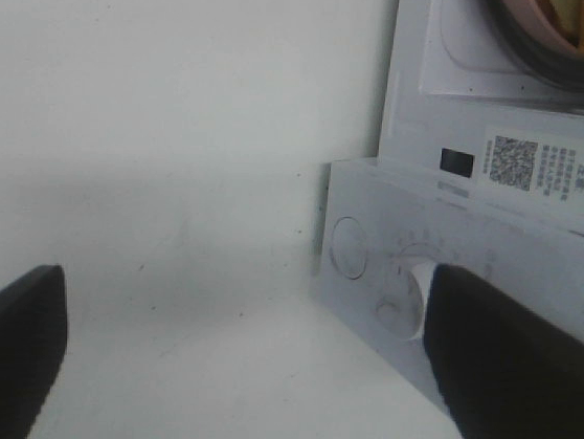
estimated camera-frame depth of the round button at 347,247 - 12.5 in
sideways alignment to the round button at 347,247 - 2.5 in to the right
